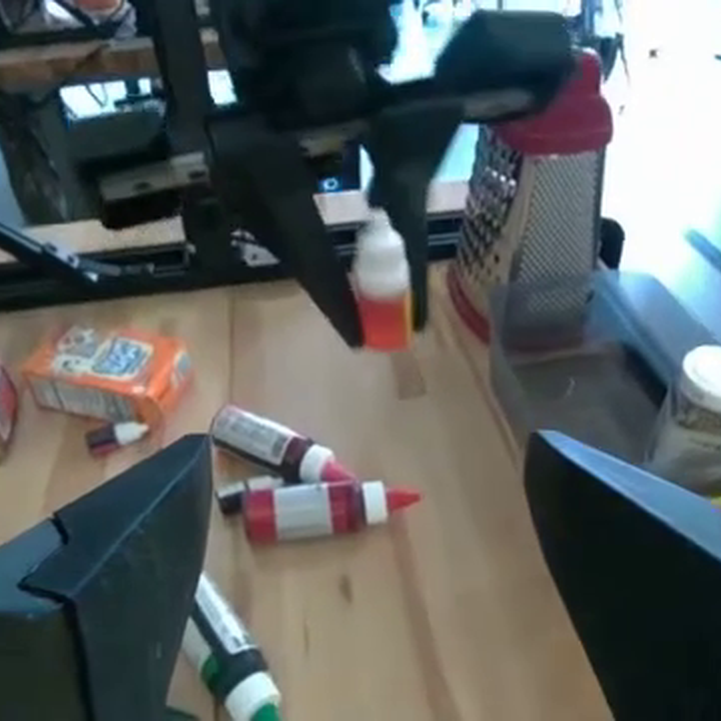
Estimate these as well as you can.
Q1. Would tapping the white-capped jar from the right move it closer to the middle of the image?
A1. Yes.

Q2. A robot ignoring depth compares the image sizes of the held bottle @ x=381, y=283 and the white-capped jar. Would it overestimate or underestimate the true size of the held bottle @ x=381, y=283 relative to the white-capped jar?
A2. Overestimate.

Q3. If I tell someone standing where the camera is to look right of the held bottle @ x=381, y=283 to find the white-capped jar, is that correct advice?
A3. Yes.

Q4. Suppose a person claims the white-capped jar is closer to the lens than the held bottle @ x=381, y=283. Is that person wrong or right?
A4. Wrong.

